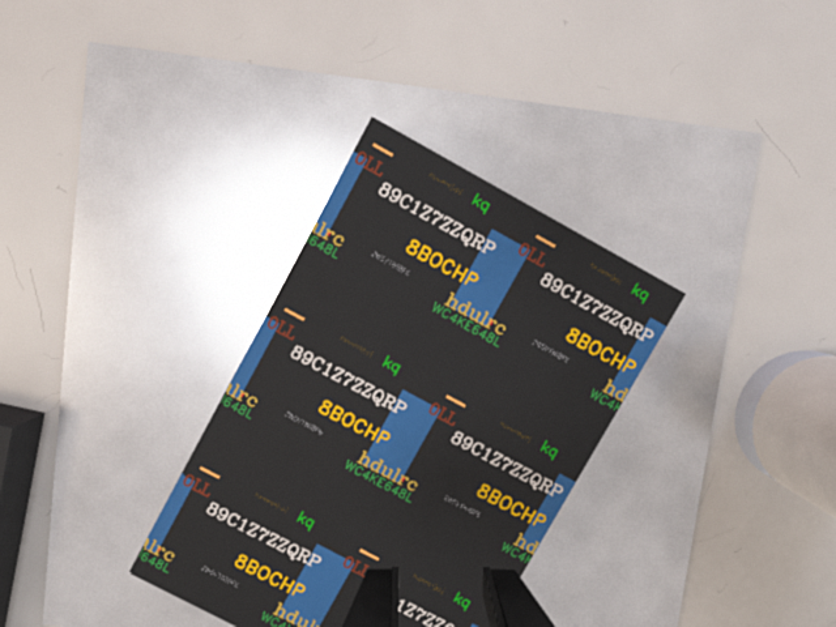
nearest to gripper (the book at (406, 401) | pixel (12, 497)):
the book at (406, 401)
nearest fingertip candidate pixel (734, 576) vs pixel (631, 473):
pixel (631, 473)
